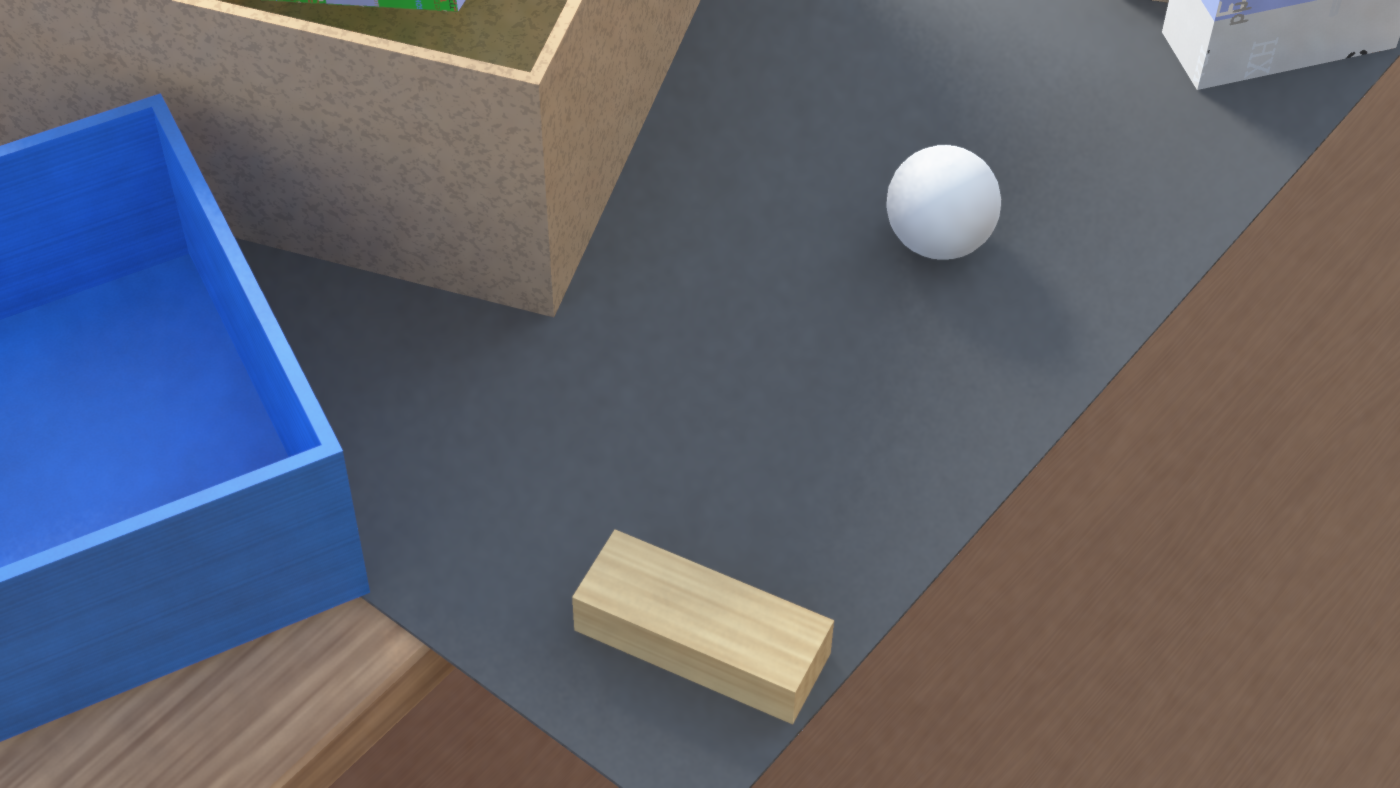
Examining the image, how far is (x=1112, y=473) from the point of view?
158.7 centimetres

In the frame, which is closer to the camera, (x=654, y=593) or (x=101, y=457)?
(x=654, y=593)

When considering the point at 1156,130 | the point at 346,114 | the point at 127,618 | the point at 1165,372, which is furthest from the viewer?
the point at 1165,372

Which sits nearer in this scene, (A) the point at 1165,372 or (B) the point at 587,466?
(B) the point at 587,466

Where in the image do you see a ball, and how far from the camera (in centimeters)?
[943,202], 83.5 centimeters

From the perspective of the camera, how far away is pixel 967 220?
838mm

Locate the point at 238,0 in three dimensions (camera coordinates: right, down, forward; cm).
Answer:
(-19.2, -16.4, 94.9)

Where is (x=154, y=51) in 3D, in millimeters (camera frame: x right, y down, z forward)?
(-192, -120, 801)

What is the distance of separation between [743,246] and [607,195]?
5.7 cm

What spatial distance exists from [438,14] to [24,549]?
0.294m

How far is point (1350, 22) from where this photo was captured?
0.919 meters

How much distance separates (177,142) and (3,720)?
0.674 feet

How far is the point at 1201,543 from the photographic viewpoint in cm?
155.2

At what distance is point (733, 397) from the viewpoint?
0.826m

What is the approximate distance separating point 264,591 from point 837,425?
0.212 m

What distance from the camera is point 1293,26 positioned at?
91.1 centimetres

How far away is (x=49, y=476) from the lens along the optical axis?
0.798 m

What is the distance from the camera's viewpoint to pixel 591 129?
2.737 ft
